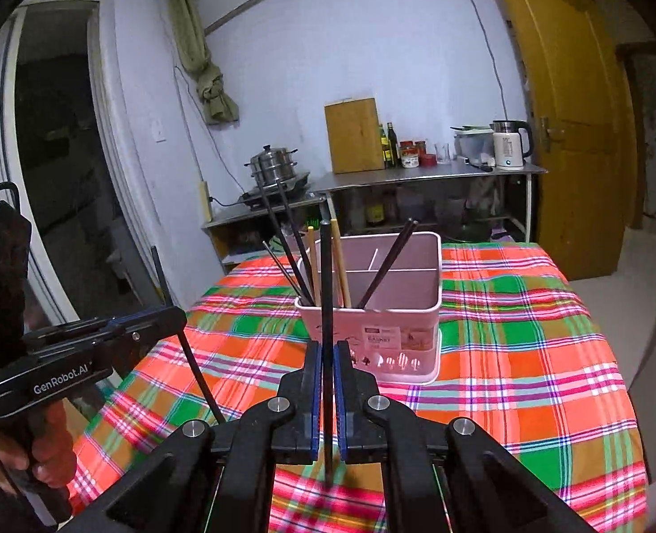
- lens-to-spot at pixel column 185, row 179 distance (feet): 4.3
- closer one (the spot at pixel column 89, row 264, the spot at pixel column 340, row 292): spot at pixel column 340, row 292
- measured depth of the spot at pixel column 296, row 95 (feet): 4.8
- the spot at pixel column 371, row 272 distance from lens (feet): 0.9
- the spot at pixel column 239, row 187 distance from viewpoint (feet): 5.9
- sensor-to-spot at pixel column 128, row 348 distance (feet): 0.4
